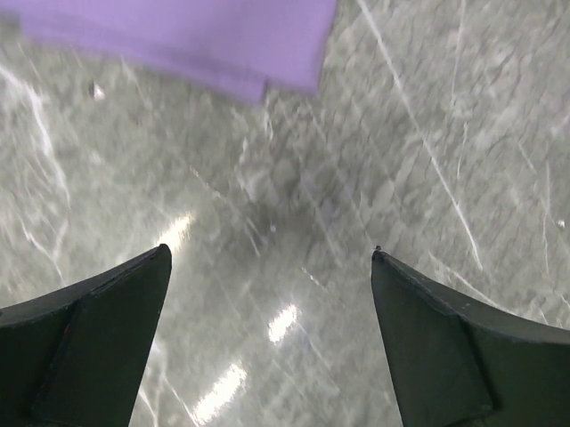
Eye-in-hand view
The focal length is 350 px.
What's the left-right separation from the fingertips to the lavender cloth at (234, 46) in centimeters? Leave out the unit. Positive means right.
-3.3
if the hand moves 7.4 cm straight ahead, does it still fall short of the lavender cloth at (234, 46)
Reply YES or NO.
YES
